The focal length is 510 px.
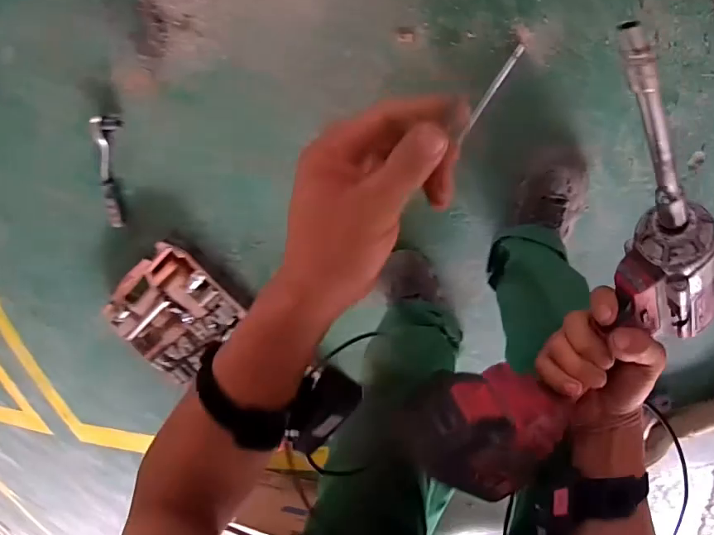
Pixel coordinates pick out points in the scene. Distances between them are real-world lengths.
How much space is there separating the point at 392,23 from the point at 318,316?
1.873ft

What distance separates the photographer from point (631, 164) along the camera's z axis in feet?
2.43

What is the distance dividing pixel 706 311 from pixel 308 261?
0.30m

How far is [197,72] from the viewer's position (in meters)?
0.80

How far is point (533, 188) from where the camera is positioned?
2.492 ft

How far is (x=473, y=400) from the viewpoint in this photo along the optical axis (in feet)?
1.12

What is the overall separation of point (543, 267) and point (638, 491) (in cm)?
35.3

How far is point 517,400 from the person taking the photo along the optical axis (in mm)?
343

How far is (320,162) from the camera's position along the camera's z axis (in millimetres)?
267

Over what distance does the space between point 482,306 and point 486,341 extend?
0.307 ft

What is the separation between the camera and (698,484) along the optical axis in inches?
45.65

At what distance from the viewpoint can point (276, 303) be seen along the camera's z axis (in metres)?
0.29

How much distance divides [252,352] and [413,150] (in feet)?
0.49

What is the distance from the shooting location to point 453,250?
2.924ft

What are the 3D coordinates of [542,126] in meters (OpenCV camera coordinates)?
(0.286, -0.213, 0.725)

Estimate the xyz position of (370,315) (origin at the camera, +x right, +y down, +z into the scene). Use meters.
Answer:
(0.026, 0.098, 1.026)

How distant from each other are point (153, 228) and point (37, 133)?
335mm

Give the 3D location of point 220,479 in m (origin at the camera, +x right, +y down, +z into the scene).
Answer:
(-0.096, 0.150, 0.325)
